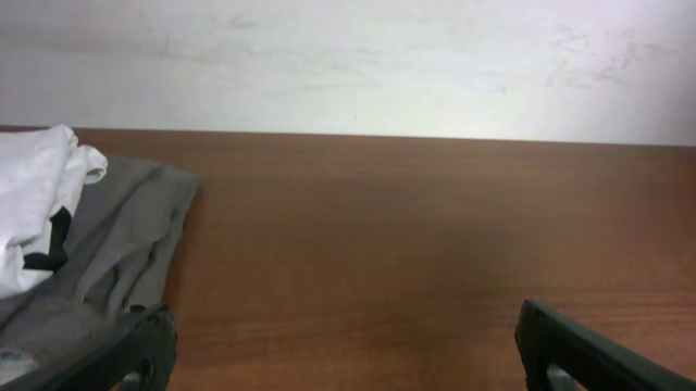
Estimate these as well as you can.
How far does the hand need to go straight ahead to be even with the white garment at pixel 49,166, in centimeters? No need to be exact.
20 cm

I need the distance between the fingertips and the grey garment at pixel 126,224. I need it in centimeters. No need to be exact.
28 cm

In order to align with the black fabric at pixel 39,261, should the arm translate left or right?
left

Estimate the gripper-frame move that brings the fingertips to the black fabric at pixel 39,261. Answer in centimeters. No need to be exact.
left by 21 cm, down by 7 cm, forward by 12 cm

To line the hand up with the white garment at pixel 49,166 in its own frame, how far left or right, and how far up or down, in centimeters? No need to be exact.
left by 25 cm, down by 3 cm

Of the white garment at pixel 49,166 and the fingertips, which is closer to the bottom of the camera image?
the fingertips

